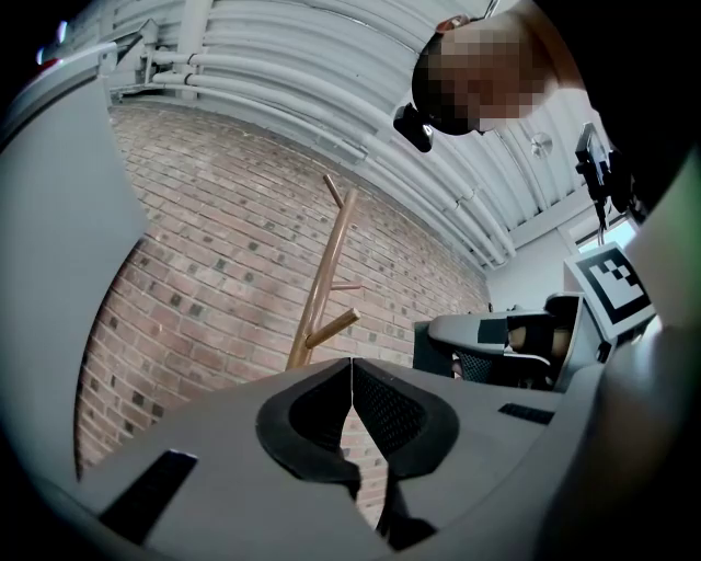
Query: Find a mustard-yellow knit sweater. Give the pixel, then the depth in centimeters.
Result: I don't see a mustard-yellow knit sweater.
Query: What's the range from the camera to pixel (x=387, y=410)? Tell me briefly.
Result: The distance between the lens and pixel (x=387, y=410) is 7.1 cm.
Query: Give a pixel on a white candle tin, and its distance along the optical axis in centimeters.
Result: I don't see the white candle tin anywhere in the frame.
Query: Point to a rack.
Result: (x=324, y=273)
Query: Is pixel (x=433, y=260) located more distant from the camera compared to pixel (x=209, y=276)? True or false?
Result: True.
